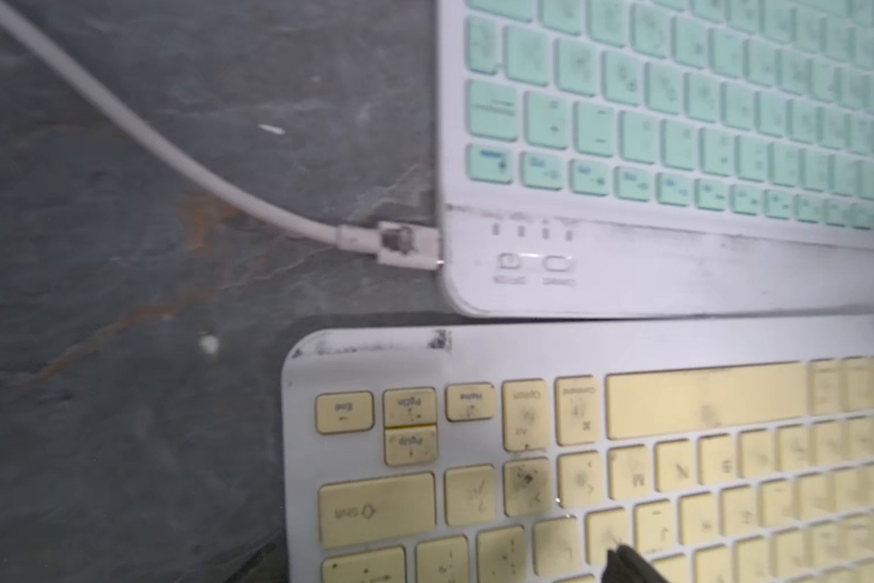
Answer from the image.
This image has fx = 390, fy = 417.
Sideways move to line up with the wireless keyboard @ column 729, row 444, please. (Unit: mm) Measured left/right from the fingertips, the wireless keyboard @ column 729, row 444 sits 97 mm to the right.
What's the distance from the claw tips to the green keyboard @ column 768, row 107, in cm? The green keyboard @ column 768, row 107 lies roughly 18.4 cm from the fingertips.
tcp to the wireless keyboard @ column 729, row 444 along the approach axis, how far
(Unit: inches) Looking down the gripper's axis, the fingertips are behind the wireless keyboard @ column 729, row 444 by 1.6 in.
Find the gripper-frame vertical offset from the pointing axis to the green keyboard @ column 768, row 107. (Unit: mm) The TCP, moving up or down in the gripper's frame to center on the green keyboard @ column 768, row 107, needs to go 96 mm up.
